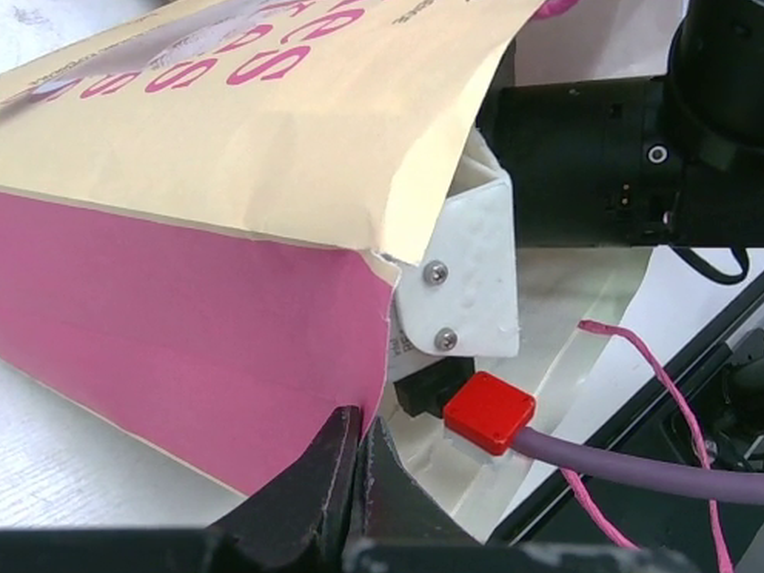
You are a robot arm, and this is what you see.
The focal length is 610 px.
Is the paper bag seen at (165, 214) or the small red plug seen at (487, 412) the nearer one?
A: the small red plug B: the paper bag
B
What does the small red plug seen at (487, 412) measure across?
0.7 in
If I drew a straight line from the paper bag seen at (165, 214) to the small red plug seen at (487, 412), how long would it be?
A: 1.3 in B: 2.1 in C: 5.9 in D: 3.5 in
D
